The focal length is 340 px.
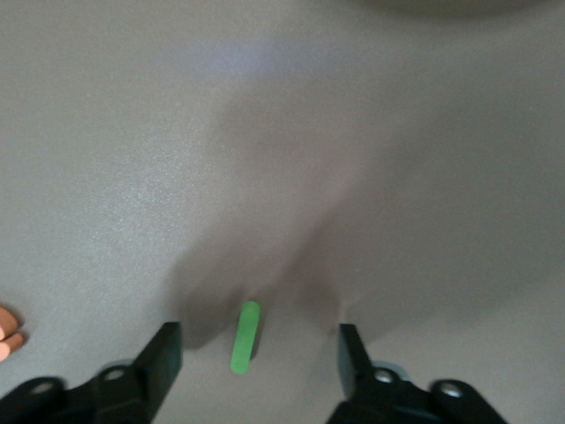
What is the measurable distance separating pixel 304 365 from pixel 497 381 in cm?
9.2

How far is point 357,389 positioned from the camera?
10.5 cm

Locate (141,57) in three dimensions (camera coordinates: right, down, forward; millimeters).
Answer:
(-57, -62, 135)

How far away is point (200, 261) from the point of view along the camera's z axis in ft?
0.495

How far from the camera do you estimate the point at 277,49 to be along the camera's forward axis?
0.439ft

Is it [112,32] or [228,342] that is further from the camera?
[228,342]

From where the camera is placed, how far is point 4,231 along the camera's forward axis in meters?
0.149

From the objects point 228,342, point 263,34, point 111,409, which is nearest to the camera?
point 111,409

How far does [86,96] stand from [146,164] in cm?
3.6

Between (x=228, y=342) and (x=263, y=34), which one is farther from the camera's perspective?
(x=228, y=342)

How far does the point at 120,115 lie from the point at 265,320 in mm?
108

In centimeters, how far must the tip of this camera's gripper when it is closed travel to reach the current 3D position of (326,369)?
3.4

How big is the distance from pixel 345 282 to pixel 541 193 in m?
0.091

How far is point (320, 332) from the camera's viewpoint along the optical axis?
6.16 inches

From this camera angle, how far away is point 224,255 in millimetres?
150

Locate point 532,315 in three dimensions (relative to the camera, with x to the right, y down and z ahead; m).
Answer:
(0.112, 0.046, 0.153)

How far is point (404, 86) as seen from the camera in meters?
0.136

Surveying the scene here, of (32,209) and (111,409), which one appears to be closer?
(111,409)

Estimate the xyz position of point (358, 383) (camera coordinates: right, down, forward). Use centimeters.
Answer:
(2.5, 5.6, 11.2)

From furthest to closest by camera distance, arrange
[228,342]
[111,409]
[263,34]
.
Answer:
[228,342]
[263,34]
[111,409]

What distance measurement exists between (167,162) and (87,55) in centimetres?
5.2

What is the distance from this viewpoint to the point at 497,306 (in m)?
0.153

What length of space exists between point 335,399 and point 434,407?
74 millimetres

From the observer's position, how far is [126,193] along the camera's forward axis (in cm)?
14.5

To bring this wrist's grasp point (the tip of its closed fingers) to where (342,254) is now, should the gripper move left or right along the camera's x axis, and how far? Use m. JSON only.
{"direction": "right", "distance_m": 0.036}

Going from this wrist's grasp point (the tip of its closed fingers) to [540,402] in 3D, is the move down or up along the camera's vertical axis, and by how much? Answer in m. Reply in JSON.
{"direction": "down", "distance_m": 0.030}

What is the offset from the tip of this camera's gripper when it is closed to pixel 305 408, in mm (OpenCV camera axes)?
(21, 35, 0)
